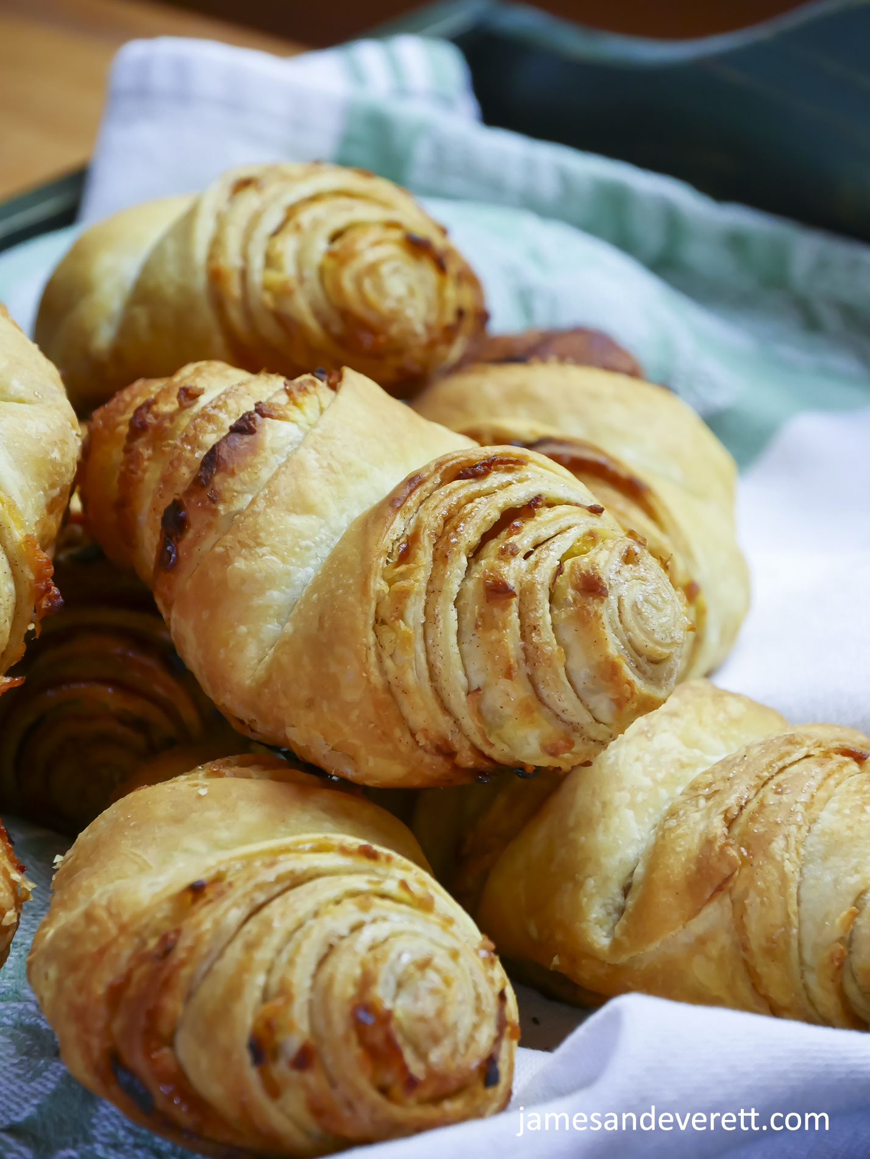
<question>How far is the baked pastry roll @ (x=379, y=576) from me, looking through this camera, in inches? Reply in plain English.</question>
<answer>Relative to the camera, the baked pastry roll @ (x=379, y=576) sits at a depth of 11 inches.</answer>
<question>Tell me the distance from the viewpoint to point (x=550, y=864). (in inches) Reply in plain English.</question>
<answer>Point (x=550, y=864) appears at a camera distance of 11 inches.</answer>
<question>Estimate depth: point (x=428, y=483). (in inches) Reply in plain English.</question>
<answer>Point (x=428, y=483) lies at roughly 11 inches from the camera.</answer>
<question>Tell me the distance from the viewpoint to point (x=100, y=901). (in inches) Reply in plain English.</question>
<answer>From where the picture was taken, point (x=100, y=901) is about 10 inches away.</answer>
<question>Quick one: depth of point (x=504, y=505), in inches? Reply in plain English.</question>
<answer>By my estimate, point (x=504, y=505) is 11 inches from the camera.</answer>
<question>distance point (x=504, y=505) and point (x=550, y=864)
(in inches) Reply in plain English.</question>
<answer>A straight line from point (x=504, y=505) to point (x=550, y=864) would be 2 inches long.</answer>
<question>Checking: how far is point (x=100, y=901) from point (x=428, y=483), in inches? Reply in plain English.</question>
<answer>The direct distance between point (x=100, y=901) and point (x=428, y=483) works out to 3 inches.</answer>
